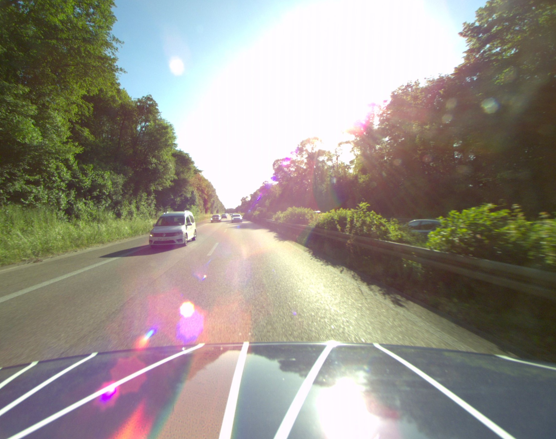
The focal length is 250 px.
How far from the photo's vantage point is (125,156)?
3045 centimetres

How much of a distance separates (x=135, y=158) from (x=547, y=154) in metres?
41.6

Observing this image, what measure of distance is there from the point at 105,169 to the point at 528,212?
33764 millimetres

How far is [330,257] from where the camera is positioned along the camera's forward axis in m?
8.97

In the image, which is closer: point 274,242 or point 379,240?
point 379,240

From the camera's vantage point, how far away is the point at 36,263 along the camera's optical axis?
338 inches

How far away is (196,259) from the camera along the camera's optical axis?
9106 mm

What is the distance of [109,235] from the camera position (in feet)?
47.6

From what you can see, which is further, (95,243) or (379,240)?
(95,243)

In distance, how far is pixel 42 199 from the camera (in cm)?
1352

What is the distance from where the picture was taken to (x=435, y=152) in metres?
35.7

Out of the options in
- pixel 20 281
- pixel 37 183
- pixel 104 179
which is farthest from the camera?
pixel 104 179

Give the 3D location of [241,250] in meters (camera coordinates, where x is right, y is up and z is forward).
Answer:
(-1.75, -1.38, 11.35)

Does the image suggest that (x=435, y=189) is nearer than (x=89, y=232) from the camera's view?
No

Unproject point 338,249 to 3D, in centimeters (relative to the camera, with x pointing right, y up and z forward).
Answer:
(261, -134, 1187)

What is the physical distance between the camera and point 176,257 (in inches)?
380

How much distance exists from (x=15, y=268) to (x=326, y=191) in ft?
155

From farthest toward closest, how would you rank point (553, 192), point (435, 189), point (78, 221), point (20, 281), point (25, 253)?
point (435, 189) → point (553, 192) → point (78, 221) → point (25, 253) → point (20, 281)

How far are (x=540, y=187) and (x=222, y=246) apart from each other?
71.9ft

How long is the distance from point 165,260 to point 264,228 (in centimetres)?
1519

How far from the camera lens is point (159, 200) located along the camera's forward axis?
36.7 metres

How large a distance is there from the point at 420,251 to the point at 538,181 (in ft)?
58.9

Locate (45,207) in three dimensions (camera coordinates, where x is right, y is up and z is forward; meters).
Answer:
(-14.20, 0.74, 13.73)
